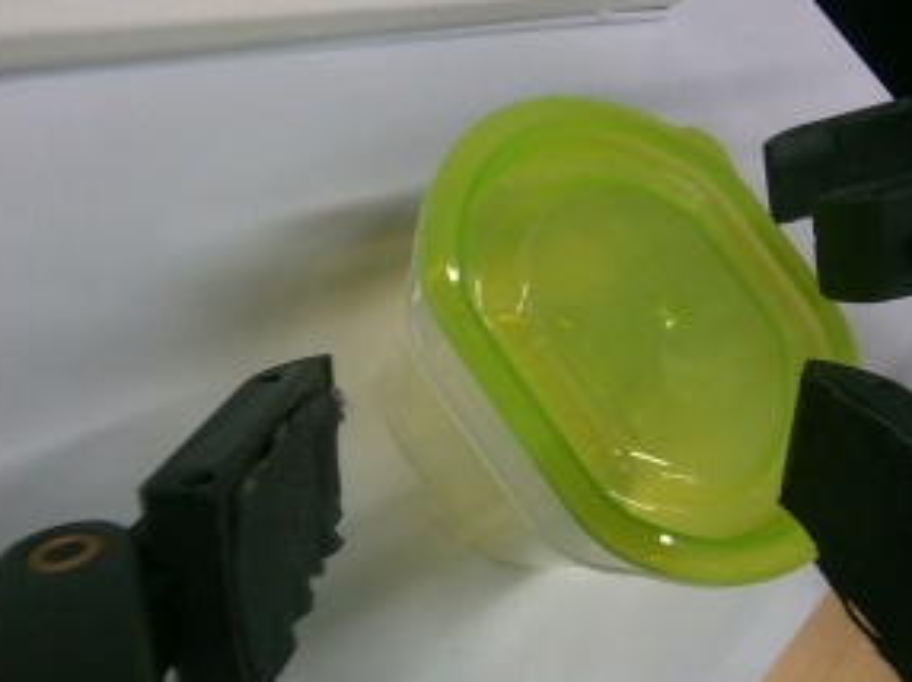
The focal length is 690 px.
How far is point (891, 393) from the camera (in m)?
0.090
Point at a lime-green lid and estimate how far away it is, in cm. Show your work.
Position in the image: (632, 313)
Edge pixels: (494, 117), (807, 559)
Apparent size = √((807 - 494)² + (559 - 117)²) = 542 px
Actual size ≈ 9.9 cm
Depth = focal length × actual size / apparent size = 690 × 9.9 / 542 = 12.6 cm
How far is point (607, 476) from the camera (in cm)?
11.7
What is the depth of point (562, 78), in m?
0.263
